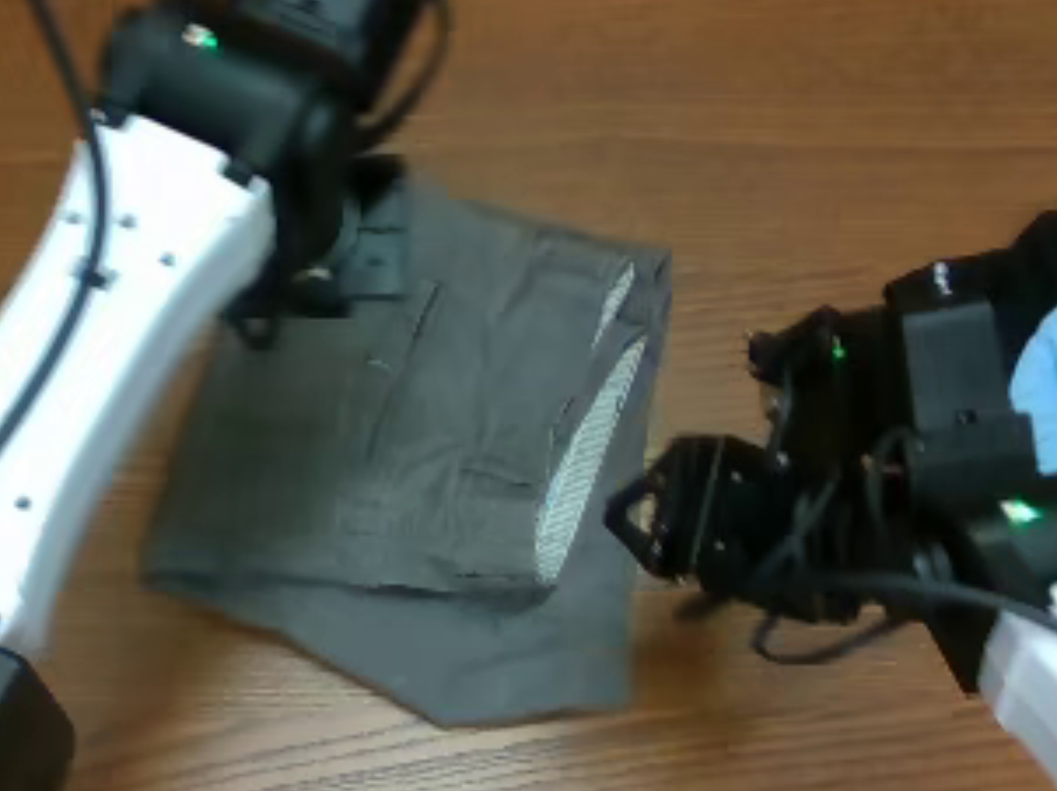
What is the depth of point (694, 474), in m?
0.713
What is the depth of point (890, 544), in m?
0.579
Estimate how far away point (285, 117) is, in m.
0.523
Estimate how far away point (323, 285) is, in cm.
70.8
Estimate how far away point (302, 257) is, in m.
0.662
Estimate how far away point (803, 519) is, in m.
0.680
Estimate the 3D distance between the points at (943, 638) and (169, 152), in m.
0.327
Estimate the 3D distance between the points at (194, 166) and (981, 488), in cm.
30.0
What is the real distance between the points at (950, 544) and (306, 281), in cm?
28.7
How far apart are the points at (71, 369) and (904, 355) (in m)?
0.320
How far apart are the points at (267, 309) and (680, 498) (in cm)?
20.5
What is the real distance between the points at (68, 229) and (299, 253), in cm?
16.2
